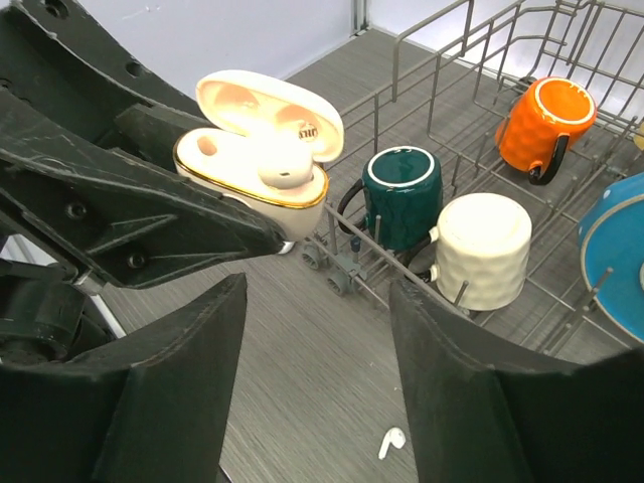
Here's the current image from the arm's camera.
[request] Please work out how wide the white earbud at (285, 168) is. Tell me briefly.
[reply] Approximately 1.6 centimeters.
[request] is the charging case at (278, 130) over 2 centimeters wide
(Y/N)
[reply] Y
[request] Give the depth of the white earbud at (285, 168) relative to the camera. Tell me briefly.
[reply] 11.9 centimeters from the camera.
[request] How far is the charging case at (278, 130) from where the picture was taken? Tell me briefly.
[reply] It's 13.2 centimeters away.
